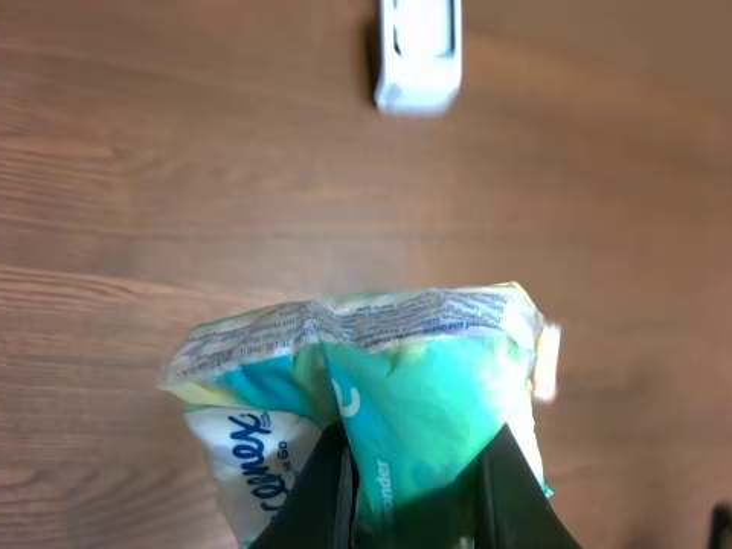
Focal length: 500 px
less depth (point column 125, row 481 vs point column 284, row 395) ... point column 284, row 395
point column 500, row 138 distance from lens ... 60.6 cm
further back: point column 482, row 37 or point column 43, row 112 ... point column 482, row 37
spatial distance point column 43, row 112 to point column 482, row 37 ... 49.9 cm
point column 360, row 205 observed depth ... 53.5 cm
